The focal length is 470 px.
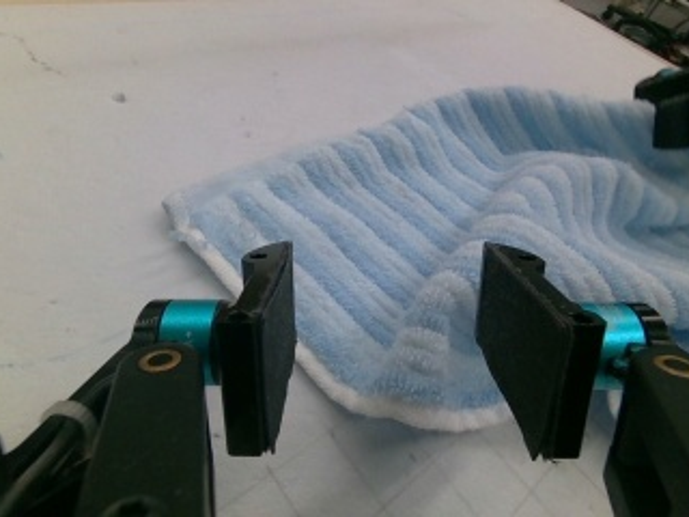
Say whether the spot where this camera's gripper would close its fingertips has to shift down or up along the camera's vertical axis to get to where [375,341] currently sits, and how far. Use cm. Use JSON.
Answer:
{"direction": "down", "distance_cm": 1.9}

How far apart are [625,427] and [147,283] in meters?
0.131

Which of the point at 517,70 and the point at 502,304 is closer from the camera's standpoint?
the point at 502,304

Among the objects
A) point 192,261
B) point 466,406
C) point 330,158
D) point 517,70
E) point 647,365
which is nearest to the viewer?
point 647,365

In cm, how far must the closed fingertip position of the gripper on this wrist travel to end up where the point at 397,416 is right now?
3.9

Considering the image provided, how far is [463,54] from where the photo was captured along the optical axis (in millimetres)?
350

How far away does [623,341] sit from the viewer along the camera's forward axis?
0.076 metres

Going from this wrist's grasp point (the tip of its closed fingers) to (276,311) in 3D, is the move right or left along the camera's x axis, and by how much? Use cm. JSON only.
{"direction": "left", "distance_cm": 2.1}

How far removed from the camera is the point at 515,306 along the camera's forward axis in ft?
0.288

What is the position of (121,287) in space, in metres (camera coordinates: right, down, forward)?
(-0.069, 0.009, 0.144)

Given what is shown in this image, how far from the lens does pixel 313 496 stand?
4.66 inches

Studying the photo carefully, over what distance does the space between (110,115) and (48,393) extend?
12.7 centimetres

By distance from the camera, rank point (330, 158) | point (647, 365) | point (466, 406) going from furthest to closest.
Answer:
1. point (330, 158)
2. point (466, 406)
3. point (647, 365)

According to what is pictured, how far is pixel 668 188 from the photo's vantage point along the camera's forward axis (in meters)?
0.233

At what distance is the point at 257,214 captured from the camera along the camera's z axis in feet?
0.569

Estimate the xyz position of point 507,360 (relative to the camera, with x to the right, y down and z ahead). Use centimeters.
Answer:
(3.1, 2.0, 9.0)

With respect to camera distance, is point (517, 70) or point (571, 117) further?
point (517, 70)

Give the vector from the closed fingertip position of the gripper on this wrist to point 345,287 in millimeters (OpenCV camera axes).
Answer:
(-9, 4, 49)

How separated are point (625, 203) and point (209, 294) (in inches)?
7.58

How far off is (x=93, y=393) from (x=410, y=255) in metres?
0.130

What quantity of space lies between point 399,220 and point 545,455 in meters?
0.125

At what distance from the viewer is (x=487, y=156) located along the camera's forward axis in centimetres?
23.4

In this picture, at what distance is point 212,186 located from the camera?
0.177 metres

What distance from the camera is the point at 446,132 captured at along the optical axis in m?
0.231

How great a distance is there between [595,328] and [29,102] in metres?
0.219

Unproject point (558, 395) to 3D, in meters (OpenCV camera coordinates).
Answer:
(0.033, 0.021, 0.072)

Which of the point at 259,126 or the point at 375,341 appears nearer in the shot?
the point at 375,341
